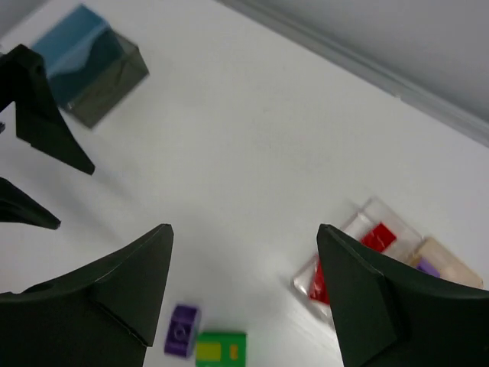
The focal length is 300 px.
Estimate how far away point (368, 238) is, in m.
0.415
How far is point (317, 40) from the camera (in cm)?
57.5
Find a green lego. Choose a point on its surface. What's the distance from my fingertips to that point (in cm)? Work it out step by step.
Where the fingertips would meet: at (244, 231), depth ≈ 14.9 cm
Green lego: at (219, 348), depth ≈ 37.7 cm
Forward = object depth − fingertip depth = 37.7 − 14.9 = 22.8 cm
Right of the fingertips ≈ -3.6 cm
Down from the fingertips ≈ 18.2 cm
Distance = √(forward² + right² + down²) = √(22.8² + (-3.6)² + 18.2²) = 29.4 cm
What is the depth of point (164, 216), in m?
0.468
